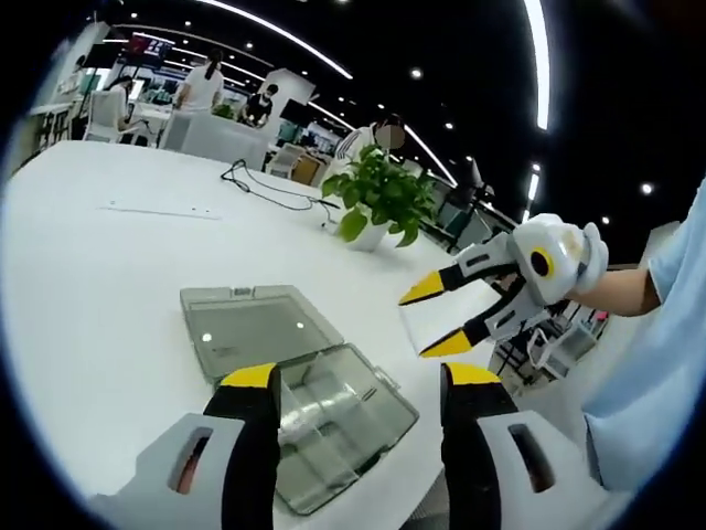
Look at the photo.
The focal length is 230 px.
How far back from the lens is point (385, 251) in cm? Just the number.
84.9
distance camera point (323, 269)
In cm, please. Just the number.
47.6
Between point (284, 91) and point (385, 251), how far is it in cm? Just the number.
522.1
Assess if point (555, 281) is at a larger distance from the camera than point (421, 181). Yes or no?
no
